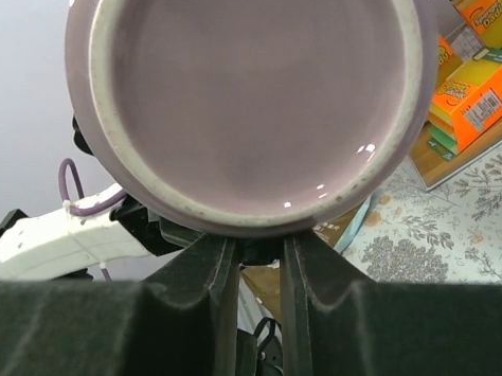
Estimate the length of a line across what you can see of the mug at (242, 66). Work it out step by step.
Actual size: about 8.0 cm
Edges: (66, 66), (436, 66)
Size in pixels = 436 - 66 = 370 px
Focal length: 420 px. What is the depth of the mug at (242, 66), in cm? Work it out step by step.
Distance = focal length * actual size / size in pixels = 420 * 8.0 / 370 = 9.1 cm
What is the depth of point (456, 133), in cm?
60.1
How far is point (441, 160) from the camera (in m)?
0.643
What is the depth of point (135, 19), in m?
0.083
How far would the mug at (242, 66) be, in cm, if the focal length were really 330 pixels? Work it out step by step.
Distance = focal length * actual size / size in pixels = 330 * 8.0 / 370 = 7.1 cm
